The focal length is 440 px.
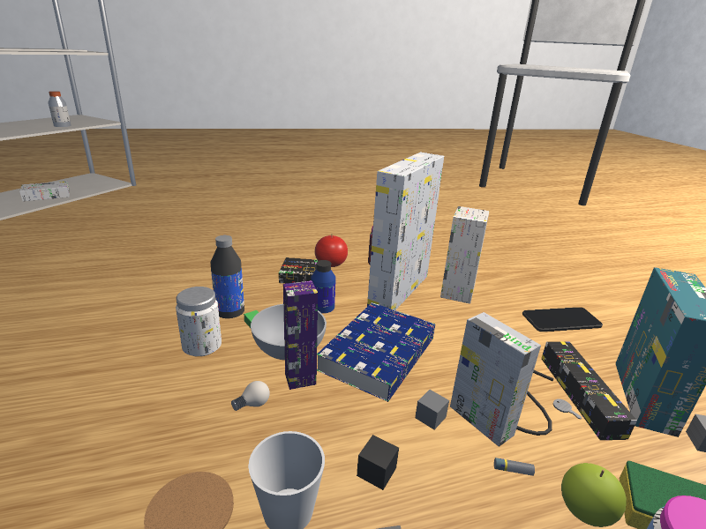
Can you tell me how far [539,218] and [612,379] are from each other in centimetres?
84.4

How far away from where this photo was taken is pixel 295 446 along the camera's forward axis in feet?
1.733

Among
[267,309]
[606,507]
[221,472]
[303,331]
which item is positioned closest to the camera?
[606,507]

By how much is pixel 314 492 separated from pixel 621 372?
0.592 meters

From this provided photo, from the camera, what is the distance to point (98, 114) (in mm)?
2473

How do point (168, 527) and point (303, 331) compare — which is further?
point (303, 331)

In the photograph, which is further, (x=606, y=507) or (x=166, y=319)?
(x=166, y=319)

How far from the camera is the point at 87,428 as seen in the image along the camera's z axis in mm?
621

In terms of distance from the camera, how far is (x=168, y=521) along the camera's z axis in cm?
50.4

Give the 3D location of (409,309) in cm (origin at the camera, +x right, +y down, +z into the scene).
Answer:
(12.2, 9.6, 94.6)

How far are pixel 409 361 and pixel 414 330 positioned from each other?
3.29 inches

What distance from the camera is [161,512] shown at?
513mm

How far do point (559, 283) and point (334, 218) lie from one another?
0.687 metres

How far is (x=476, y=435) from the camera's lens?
0.643 m

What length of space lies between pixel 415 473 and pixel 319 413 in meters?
0.165

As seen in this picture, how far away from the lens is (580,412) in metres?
0.694

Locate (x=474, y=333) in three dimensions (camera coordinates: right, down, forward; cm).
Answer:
(16.9, 9.7, 61.4)

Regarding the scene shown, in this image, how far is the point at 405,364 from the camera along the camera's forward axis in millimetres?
727

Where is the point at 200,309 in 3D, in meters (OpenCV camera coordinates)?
(-0.252, 0.075, 0.729)

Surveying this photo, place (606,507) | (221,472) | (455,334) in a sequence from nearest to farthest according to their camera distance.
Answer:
(606,507)
(221,472)
(455,334)

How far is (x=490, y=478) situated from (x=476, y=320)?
20.7 centimetres

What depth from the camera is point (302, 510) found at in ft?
1.572
